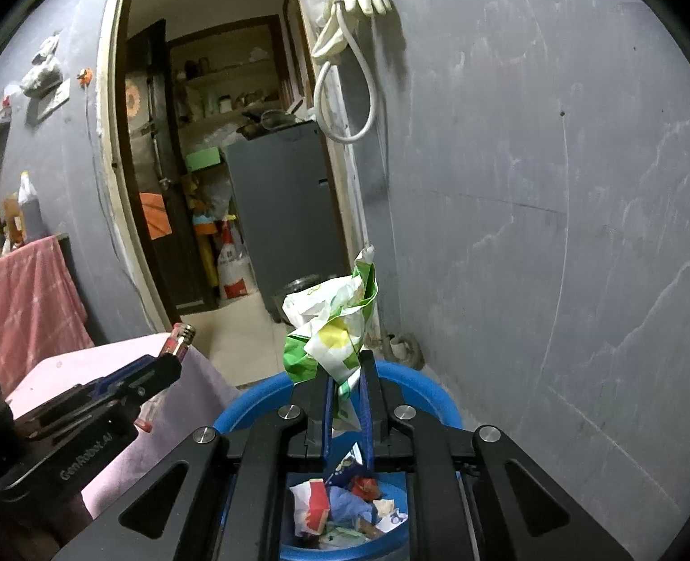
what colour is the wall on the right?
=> the wall is grey.
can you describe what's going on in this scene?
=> a black gripper is holding a crumpled wrapper over a blue bin with some rubbish in it. there's a grey wall on the right and a cloth-covered surface on the left. an open doorway behind leads to a cluttered area with shelves and a tall dark grey appliance or cabinet.
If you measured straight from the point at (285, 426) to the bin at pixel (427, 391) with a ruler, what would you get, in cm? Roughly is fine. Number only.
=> 25
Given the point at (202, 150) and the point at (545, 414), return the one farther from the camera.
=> point at (202, 150)
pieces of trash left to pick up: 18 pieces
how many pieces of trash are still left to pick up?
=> there are 18 pieces left to pick up.
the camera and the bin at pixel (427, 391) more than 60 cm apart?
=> No.
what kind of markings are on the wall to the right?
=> it has pale, streaky scuffs and thin crack-like lines.
